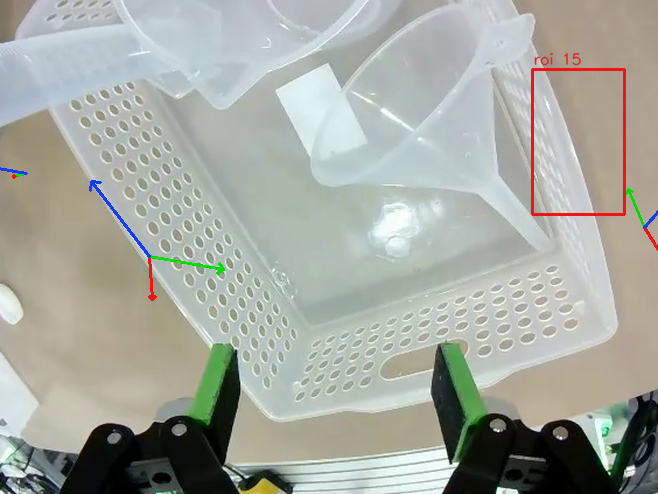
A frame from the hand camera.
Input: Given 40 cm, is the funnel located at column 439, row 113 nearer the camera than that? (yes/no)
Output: yes
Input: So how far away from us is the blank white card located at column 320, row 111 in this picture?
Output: 23.9 cm
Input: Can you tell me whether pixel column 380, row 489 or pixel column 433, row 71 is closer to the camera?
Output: pixel column 433, row 71
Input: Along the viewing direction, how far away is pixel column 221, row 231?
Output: 27.1 cm
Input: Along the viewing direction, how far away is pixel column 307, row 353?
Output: 29.7 cm
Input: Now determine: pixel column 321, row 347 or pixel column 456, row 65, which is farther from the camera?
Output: pixel column 321, row 347
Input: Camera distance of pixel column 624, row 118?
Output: 19.4 cm
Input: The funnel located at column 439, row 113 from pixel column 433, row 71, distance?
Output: 2.4 cm
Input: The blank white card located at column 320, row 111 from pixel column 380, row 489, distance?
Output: 65.3 cm
